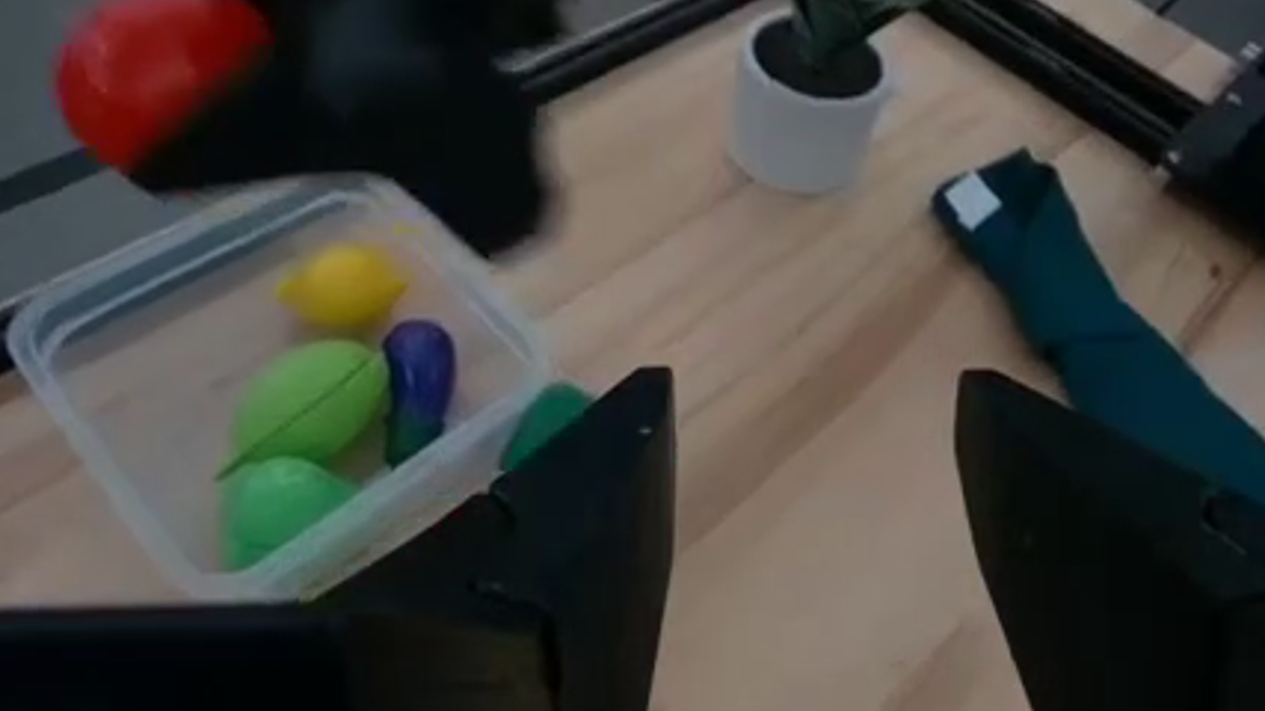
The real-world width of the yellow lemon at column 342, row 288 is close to 1.8 inches.
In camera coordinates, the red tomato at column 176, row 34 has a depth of 9.4 inches.
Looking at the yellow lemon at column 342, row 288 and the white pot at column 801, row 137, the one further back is the white pot.
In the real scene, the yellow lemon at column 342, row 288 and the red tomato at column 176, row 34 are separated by 9.5 inches, point to point.
